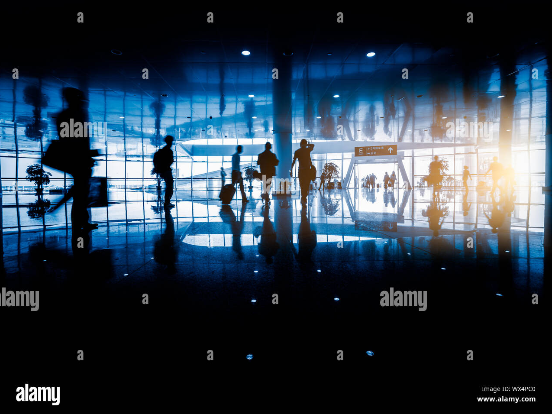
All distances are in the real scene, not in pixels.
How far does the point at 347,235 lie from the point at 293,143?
28817 millimetres

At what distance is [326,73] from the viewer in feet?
29.9

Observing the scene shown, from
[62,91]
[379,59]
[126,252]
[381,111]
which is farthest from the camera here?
[381,111]

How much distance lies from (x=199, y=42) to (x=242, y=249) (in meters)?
6.18

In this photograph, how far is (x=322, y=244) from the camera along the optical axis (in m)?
3.26

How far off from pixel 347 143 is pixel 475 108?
20.4 m

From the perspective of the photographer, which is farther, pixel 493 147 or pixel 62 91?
pixel 493 147

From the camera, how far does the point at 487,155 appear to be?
3223 cm

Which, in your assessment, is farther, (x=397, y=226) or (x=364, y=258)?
(x=397, y=226)

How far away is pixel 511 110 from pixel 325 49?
1183 centimetres

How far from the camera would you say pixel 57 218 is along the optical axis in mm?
6298

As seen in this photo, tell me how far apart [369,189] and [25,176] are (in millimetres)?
32589

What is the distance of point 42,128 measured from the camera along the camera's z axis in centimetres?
1701

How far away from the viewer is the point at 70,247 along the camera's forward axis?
10.7 ft

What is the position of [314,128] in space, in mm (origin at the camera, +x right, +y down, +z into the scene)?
(2474, -4943, 18331)

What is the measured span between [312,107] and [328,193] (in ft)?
26.2

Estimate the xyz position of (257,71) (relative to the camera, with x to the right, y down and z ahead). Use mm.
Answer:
(-551, -4131, 8814)

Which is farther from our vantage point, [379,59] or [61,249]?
[379,59]

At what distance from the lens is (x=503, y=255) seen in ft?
8.90

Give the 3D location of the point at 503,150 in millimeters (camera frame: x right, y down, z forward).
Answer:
(16818, -4194, 21369)

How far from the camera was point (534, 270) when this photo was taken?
2.26 meters

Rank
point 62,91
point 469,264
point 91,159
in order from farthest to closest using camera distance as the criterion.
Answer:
point 62,91 > point 91,159 > point 469,264

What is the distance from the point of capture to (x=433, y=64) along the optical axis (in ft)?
27.8
